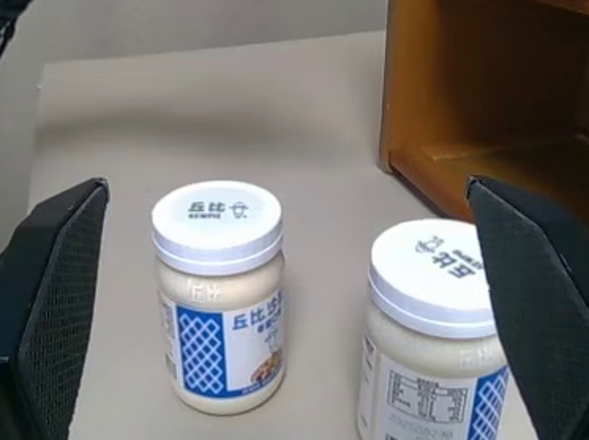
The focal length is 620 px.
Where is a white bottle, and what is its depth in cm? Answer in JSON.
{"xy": [220, 265], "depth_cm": 23.5}
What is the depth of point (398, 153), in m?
0.429
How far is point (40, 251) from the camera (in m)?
0.081
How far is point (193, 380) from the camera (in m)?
0.258
